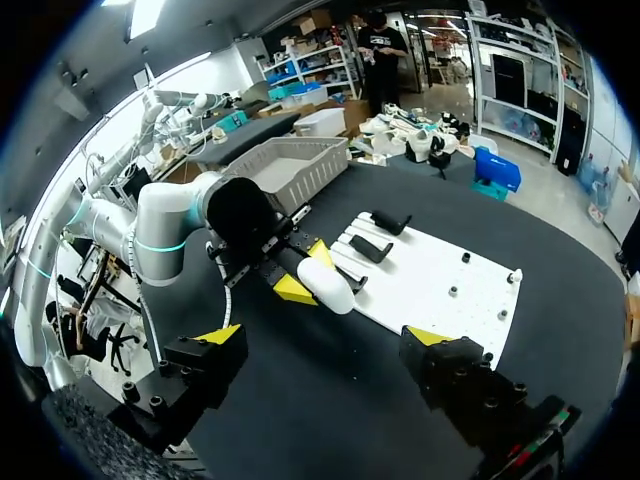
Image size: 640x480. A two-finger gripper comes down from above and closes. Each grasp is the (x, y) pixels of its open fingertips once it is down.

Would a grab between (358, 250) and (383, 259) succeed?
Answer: No

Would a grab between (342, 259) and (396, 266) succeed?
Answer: No

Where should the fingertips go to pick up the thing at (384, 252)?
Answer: [[363, 265], [377, 244]]

